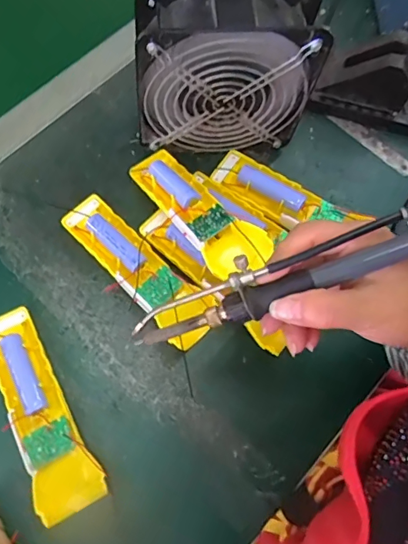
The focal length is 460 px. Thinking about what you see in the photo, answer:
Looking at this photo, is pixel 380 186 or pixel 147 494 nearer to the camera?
pixel 147 494

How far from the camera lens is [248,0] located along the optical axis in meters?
0.35

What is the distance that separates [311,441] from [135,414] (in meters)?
0.14

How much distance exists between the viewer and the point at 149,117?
0.41 metres

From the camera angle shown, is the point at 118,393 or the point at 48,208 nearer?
the point at 118,393

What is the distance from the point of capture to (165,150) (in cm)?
45.1

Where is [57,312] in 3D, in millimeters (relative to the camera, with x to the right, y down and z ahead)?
(-129, 36, 399)

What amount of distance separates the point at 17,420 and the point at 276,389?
209 mm

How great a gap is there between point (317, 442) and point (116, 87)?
15.53 inches

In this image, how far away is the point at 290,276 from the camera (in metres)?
0.27

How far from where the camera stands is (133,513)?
0.36 meters

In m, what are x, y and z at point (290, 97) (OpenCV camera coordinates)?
(0.073, -0.150, 0.400)

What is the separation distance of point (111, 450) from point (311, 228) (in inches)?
9.44

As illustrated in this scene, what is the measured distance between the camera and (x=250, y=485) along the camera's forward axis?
1.219ft

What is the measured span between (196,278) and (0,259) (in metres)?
0.18

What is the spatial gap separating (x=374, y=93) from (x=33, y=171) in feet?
1.14

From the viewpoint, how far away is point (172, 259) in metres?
0.41

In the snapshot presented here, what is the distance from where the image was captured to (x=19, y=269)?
1.336ft

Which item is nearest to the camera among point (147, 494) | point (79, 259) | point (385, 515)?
point (385, 515)

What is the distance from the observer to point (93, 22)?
1.35m

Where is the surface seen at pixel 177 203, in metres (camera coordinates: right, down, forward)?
(-0.024, -0.059, 0.395)

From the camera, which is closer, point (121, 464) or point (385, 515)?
point (385, 515)

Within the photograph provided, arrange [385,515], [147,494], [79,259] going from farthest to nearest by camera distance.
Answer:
[79,259]
[147,494]
[385,515]
